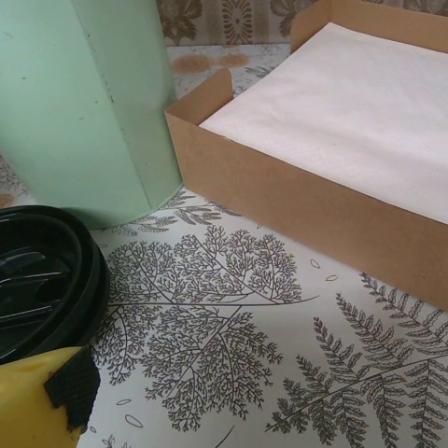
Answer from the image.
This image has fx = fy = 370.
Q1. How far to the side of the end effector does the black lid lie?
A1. 0.111 metres to the left.

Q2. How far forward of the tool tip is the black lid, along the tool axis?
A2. 0.077 metres.

